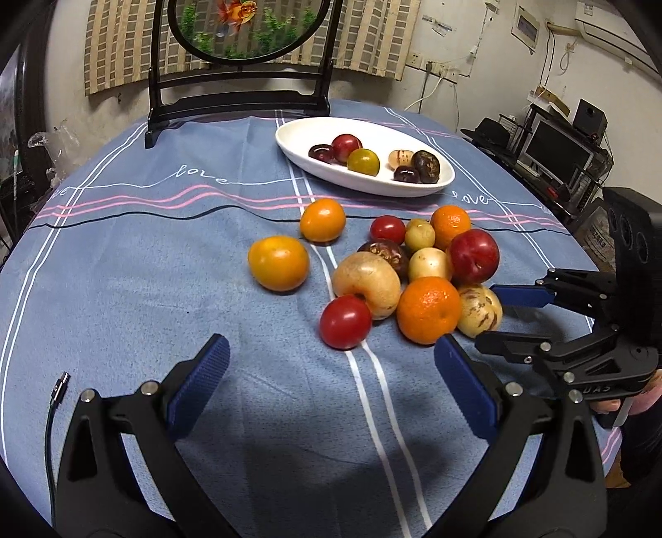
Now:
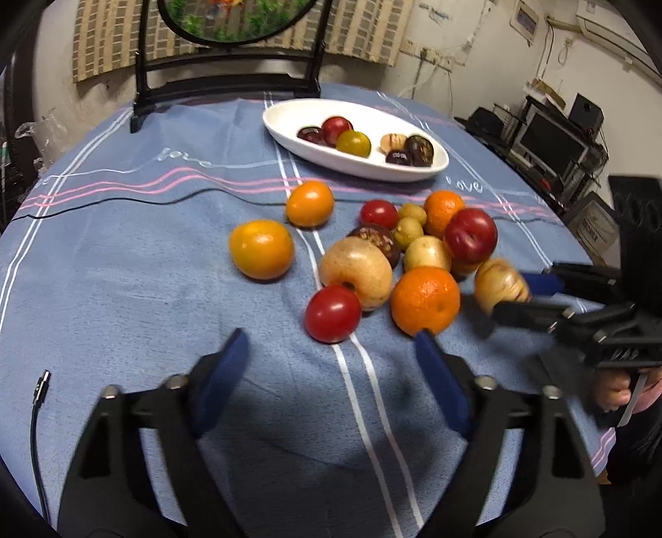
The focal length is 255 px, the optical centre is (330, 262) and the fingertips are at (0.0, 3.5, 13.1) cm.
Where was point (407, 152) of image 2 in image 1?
[414, 169]
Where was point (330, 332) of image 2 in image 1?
[343, 339]
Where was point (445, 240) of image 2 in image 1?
[448, 254]
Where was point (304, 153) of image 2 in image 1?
[316, 171]
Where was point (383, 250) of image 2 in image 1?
[392, 263]
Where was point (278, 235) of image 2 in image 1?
[294, 250]
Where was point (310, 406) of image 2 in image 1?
[324, 407]
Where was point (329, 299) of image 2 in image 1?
[342, 309]
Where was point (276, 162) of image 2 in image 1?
[289, 180]
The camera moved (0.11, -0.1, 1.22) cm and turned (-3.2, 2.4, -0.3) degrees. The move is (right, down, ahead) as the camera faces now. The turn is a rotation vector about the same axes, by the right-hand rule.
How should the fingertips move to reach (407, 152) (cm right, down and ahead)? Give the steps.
In image 1: (414, 169)
Lens distortion: too large to triangulate
Depth by eye ≈ 27.3 cm
Right of the camera ≈ 9.1 cm
Down from the camera ≈ -13.0 cm
From the fingertips = (right, down, depth) − fingertips = (9.1, -13.0, 27.3) − (0.0, 3.5, 13.1) = (9.1, -16.5, 14.2) cm
Between the fingers? no
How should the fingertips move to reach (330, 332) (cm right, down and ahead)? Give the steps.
In image 1: (343, 339)
Lens distortion: small
Without the rotation = (343, 339) rotated by (3.2, -2.4, 0.3) degrees = (332, 324)
Shift in y = 324 − 332 = -8 px, too small to triangulate
Depth by eye ≈ 12.6 cm
Right of the camera = (x − centre x) × depth ÷ focal length = (330 − 330) × 12.6 ÷ 255 = 0.0 cm
Down from the camera = (y − centre y) × depth ÷ focal length = (332 − 262) × 12.6 ÷ 255 = 3.5 cm
From the fingertips = (right, down, depth) − fingertips = (0.0, 3.5, 12.6) − (0.0, 3.5, 13.1) = (0.0, 0.0, -0.5) cm
Between the fingers? yes
